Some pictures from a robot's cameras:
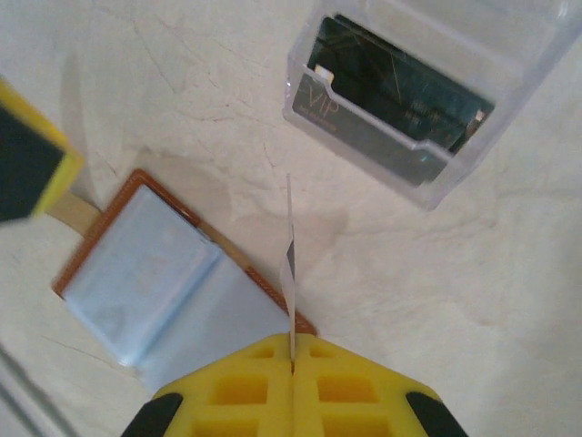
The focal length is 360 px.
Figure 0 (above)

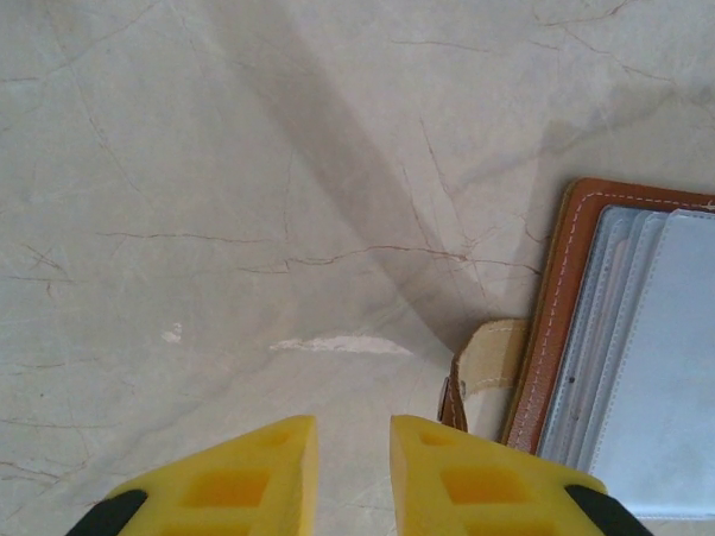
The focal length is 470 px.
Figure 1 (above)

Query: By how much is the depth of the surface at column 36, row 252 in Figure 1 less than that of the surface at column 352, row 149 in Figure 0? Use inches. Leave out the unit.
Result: 4.2
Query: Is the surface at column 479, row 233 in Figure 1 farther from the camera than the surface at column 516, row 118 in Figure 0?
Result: No
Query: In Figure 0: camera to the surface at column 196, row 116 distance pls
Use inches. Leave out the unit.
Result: 9.1
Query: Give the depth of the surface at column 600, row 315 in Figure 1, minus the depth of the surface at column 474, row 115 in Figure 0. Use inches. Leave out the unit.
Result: -1.2
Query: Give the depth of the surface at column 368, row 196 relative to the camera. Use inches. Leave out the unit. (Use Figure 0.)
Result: 8.3
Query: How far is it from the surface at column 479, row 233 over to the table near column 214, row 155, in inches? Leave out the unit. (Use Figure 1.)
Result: 2.7
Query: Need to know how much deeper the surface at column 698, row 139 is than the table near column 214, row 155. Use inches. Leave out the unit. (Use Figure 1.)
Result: 0.9
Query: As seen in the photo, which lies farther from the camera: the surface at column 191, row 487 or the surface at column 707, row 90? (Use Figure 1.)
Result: surface at column 707, row 90
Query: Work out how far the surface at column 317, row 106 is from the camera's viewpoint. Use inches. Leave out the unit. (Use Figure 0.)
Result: 7.9
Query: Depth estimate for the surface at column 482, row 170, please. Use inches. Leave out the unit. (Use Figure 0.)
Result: 7.8
